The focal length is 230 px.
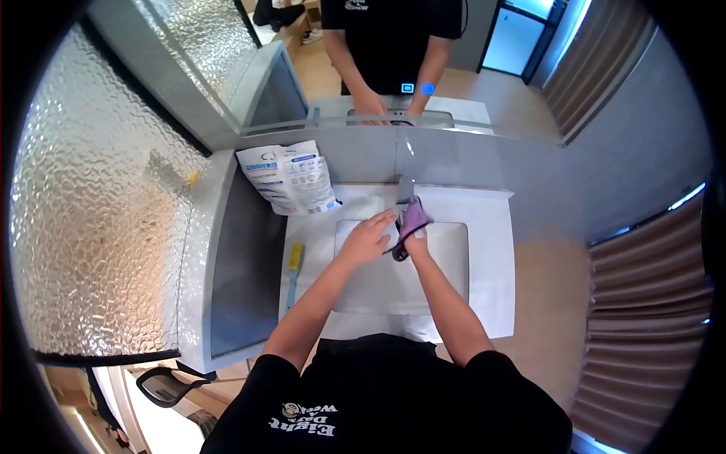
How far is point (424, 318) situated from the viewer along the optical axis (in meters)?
0.67

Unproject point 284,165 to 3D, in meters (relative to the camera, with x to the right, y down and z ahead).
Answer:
(-0.216, -0.166, 0.575)

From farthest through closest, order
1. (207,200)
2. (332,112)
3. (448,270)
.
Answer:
(332,112) > (448,270) > (207,200)

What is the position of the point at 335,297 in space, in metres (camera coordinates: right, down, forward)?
(-0.059, 0.136, 0.438)

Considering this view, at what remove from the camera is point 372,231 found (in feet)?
1.74

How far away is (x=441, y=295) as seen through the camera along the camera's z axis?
0.45 metres

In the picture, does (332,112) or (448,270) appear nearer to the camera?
(448,270)

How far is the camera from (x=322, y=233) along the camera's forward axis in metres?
0.76

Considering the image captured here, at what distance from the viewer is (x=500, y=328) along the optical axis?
611mm

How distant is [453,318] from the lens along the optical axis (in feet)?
1.32

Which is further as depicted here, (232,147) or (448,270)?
(448,270)

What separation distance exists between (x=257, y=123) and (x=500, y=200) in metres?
0.89

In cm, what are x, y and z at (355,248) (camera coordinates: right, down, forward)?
(-2.2, 4.3, 49.5)

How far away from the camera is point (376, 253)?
513 millimetres

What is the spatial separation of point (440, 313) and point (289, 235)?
0.55 metres

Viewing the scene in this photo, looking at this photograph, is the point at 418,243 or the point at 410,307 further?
the point at 410,307

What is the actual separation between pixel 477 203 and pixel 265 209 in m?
0.76

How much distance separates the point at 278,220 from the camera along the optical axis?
869 millimetres

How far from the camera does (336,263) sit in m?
0.47

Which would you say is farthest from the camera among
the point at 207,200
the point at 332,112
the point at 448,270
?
the point at 332,112

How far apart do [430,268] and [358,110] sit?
49.2cm

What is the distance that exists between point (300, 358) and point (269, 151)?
492mm

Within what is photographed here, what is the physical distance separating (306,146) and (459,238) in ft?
1.82
